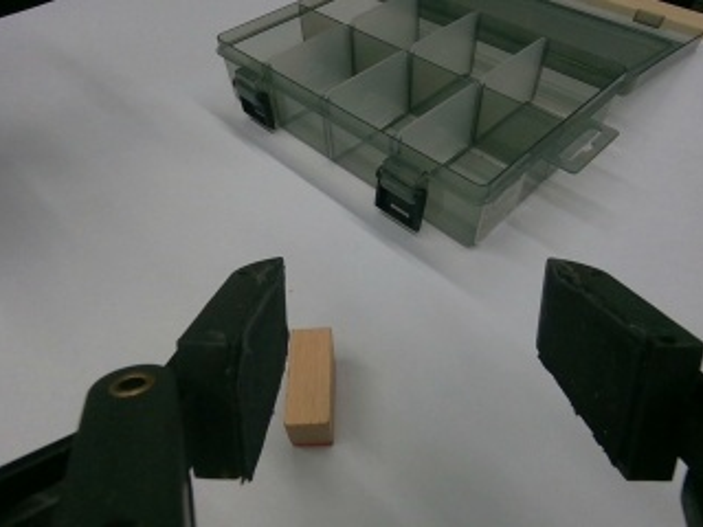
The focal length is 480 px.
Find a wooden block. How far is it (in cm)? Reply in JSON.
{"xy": [310, 387], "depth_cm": 15.9}
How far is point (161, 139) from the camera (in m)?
0.28
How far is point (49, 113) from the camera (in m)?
0.30
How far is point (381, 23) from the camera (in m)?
0.31
